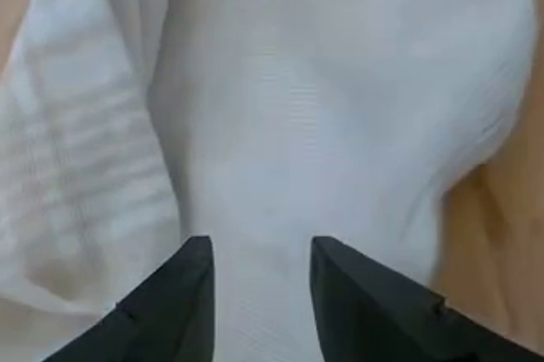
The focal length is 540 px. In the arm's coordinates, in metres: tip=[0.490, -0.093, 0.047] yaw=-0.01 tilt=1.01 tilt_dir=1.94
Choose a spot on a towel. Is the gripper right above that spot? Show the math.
Towel: pixel (258, 356)
Spot straight below the gripper: (346, 330)
Error right in the image ≈ -0.026 m
Error up in the image ≈ -0.003 m
Image right, in the arm's axes = (cos(yaw), sin(yaw)) = (cos(-0.01), sin(-0.01)) = (1.000, -0.010)
Image up, in the arm's axes = (-sin(yaw), cos(yaw)) = (0.010, 1.000)
Move = error right · image right + error up · image up = -0.026 · (1.000, -0.010) + (-0.003) · (0.010, 1.000) = (-0.026, -0.003) m
Target = tip + move = (0.490, -0.093) + (-0.026, -0.003) = (0.464, -0.096) m
Length of the move = √((-0.026)² + (-0.003)²) = 0.026 m
Lined up (within 0.02 m)? 0.026 ≥ 0.02, so no
